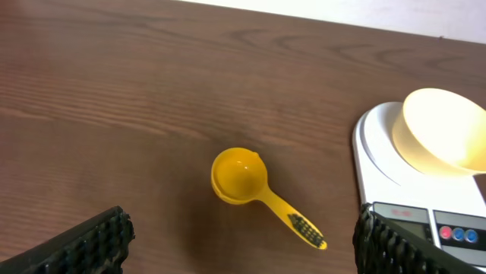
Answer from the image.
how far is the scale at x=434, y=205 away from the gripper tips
roughly 11.8 inches
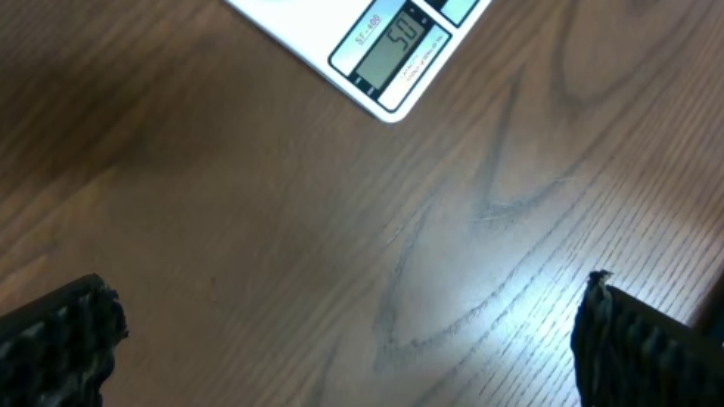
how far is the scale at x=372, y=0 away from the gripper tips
roughly 9.7 inches
